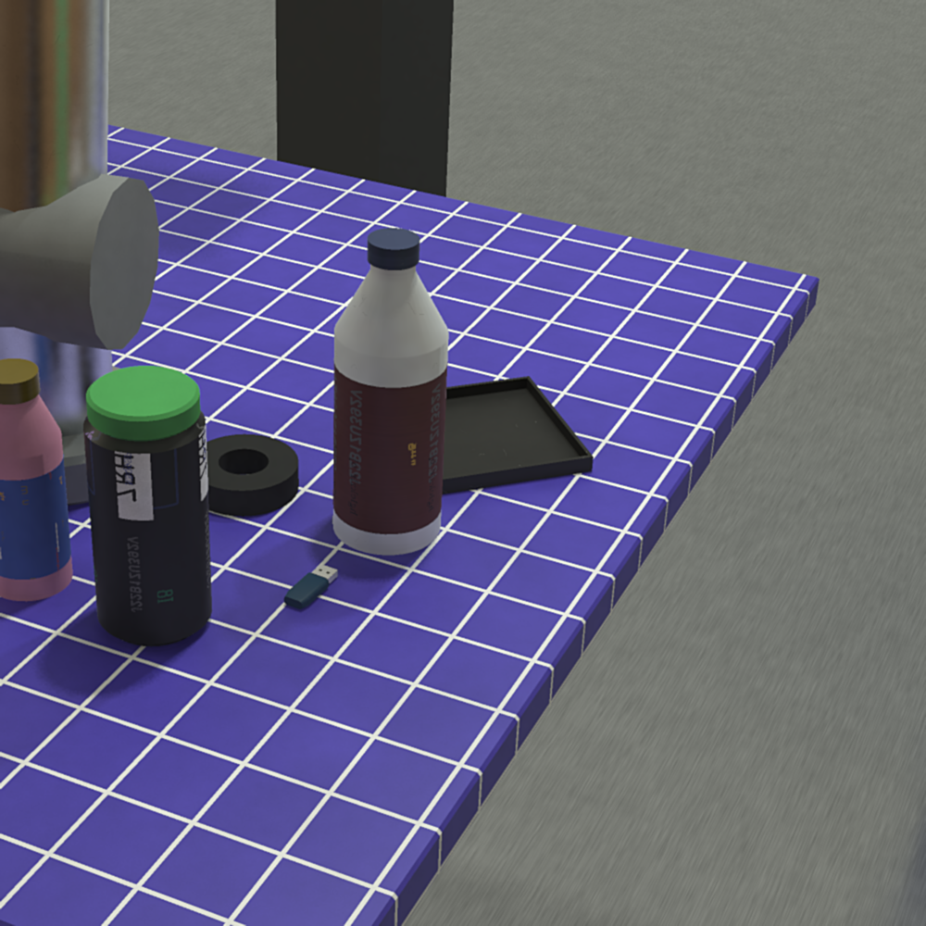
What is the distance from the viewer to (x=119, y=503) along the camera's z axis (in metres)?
0.977

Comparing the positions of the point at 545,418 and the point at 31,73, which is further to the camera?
the point at 545,418

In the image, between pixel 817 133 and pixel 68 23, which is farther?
pixel 817 133

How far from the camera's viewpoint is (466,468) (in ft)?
3.954

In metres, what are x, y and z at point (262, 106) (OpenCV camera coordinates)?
(-0.477, -0.847, 4.382)

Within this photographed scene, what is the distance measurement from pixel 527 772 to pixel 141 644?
4.566ft

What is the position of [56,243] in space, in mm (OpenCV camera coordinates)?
(-237, -128, 1073)

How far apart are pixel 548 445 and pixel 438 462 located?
145 mm

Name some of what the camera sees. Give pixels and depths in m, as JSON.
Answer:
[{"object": "bottle", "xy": [389, 405], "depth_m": 1.066}, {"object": "plug", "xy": [310, 587], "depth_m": 1.074}]

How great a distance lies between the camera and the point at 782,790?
234.9 centimetres

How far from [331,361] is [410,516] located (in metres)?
0.253

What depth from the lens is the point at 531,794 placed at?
232.2 centimetres

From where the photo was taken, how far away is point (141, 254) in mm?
1142

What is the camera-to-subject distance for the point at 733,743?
7.959 ft

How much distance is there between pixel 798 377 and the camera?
3316 millimetres

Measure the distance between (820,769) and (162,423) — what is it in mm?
1613

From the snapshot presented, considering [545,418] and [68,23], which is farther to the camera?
[545,418]

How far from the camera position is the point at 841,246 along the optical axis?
12.535ft
